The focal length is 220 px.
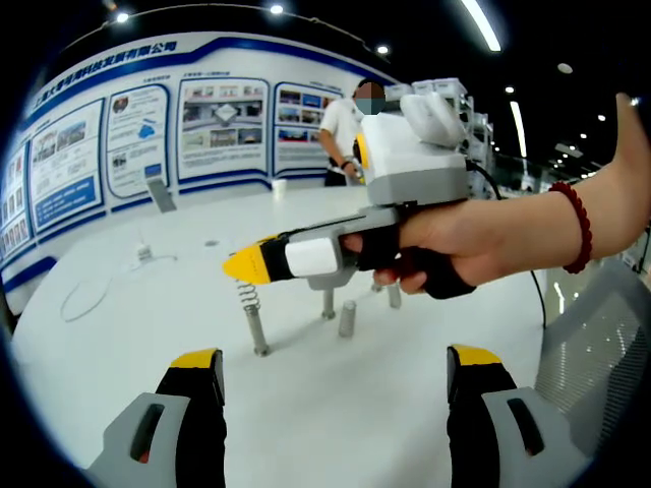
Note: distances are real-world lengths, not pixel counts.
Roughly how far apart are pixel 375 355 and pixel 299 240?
0.15 metres

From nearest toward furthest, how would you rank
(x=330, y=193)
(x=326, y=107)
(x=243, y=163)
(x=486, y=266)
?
(x=486, y=266), (x=330, y=193), (x=243, y=163), (x=326, y=107)

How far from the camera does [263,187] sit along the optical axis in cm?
222.4

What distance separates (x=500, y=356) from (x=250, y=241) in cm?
50.5

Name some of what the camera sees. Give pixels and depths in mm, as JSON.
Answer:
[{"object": "pin", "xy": [259, 333], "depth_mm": 179}]

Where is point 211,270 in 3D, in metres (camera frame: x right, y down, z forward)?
(-0.212, 0.038, 0.338)

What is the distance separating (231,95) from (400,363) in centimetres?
240.3

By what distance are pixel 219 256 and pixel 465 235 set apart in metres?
0.42

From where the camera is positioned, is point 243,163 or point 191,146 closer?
point 191,146

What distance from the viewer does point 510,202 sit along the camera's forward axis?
0.333 feet

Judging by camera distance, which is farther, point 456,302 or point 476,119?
point 476,119

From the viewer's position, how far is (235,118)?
5.620ft

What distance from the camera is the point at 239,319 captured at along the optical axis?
236mm

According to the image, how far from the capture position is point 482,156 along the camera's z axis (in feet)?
8.22

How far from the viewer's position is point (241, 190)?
207.5 centimetres

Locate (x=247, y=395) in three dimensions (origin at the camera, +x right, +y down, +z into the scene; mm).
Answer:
(-72, 127, 145)

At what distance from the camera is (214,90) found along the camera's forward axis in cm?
143.9

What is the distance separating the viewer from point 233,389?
148 mm
